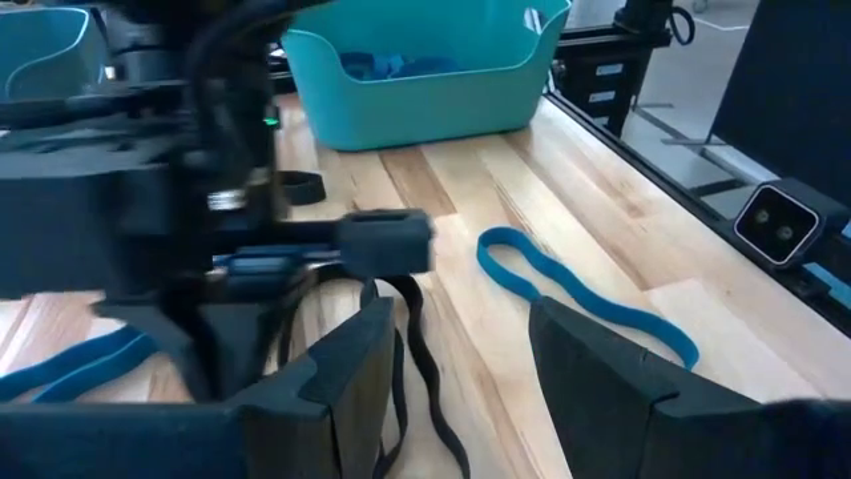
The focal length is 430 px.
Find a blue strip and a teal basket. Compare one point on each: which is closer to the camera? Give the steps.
Blue strip: pixel (628, 317), depth ~ 26.4 cm
Teal basket: pixel (379, 113), depth ~ 40.3 cm
Compare the depths: 26.4 < 40.3
Answer: blue strip
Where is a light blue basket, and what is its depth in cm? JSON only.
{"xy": [51, 41], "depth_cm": 41.9}
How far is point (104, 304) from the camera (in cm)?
15.5
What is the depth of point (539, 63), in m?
0.41
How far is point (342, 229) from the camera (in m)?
0.15
